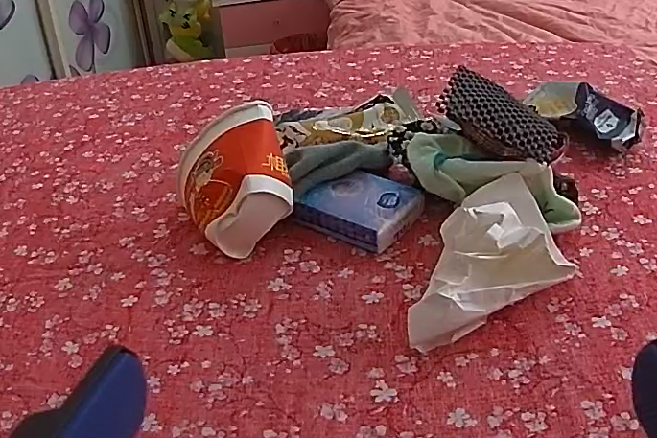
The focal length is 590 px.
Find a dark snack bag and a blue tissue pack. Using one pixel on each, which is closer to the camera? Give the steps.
Dark snack bag: pixel (603, 118), depth ≈ 44.6 cm
Blue tissue pack: pixel (358, 209), depth ≈ 36.1 cm
Comparison: 36.1 < 44.6
Closer to the camera: blue tissue pack
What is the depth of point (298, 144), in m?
0.43
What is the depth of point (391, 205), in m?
0.36
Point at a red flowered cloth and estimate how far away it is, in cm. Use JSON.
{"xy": [11, 255], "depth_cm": 35.5}
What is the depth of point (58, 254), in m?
0.35
